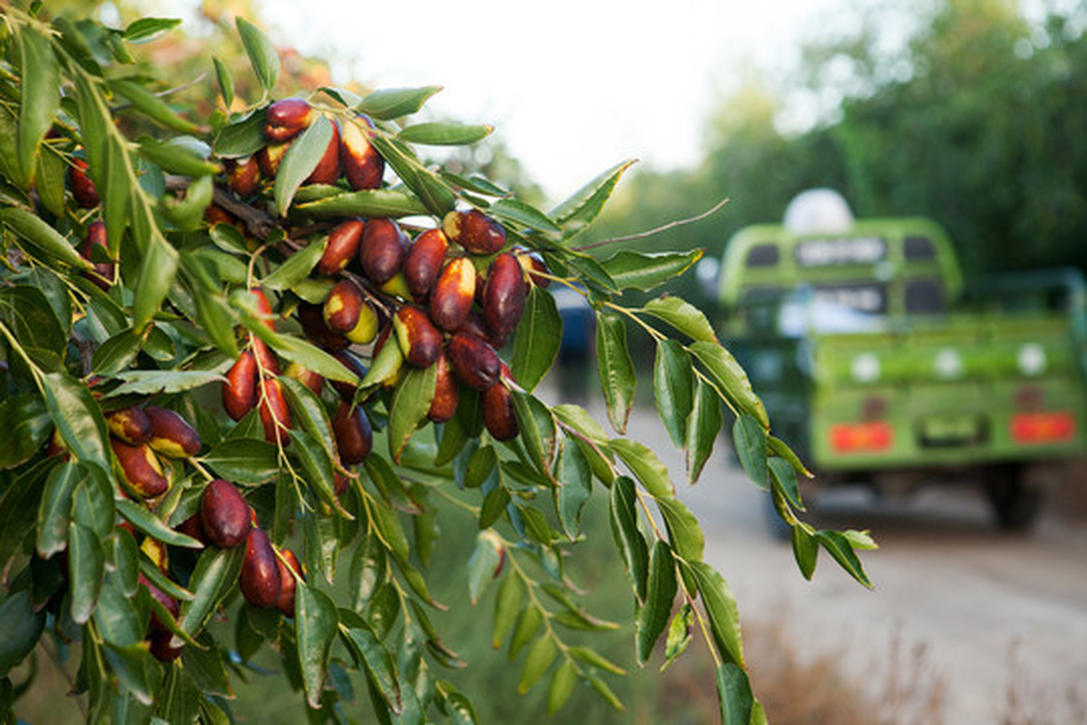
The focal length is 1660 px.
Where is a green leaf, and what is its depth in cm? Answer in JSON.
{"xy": [35, 95], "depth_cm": 59.9}
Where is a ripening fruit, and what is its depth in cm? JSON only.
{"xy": [260, 570], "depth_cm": 68.7}
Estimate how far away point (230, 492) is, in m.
0.67
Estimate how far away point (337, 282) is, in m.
0.73
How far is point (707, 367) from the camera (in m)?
0.73
